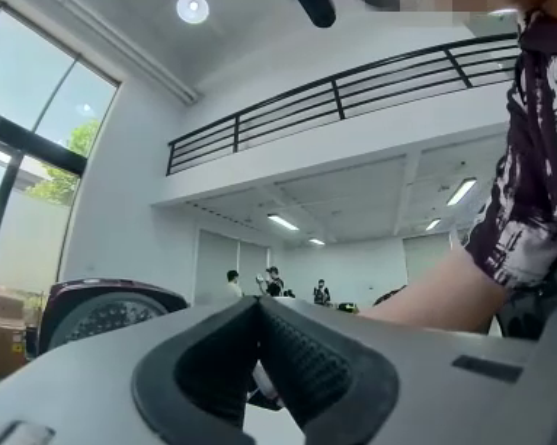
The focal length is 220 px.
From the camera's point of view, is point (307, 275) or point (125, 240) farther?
point (307, 275)

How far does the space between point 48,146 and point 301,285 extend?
22.670ft

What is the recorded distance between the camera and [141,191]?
3.182 meters

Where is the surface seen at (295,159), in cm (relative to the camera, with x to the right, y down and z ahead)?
(20.1, -69.5, 236.5)

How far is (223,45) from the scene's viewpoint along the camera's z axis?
3.629 meters

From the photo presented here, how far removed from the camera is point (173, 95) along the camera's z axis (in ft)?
12.397

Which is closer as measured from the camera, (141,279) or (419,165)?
(419,165)

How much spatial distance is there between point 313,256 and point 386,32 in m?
5.927

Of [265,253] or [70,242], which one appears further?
[265,253]

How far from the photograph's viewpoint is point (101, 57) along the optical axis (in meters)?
2.305

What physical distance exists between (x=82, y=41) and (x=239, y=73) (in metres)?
2.841

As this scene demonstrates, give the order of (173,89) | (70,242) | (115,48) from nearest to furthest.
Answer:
(70,242) < (115,48) < (173,89)

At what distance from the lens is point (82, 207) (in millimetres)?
2334

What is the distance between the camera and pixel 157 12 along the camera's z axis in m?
2.613

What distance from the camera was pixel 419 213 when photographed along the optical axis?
4.421 m

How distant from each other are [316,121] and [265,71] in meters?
1.519

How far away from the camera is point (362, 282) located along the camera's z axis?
6.196 metres

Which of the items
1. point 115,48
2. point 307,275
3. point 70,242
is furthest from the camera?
point 307,275

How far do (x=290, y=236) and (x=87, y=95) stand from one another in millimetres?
5848

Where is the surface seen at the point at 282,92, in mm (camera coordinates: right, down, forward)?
(101, -1912, 2903)

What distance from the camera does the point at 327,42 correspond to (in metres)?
2.737

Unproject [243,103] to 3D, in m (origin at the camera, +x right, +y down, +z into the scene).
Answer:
(-0.541, -1.922, 3.206)

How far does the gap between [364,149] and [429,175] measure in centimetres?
160.5
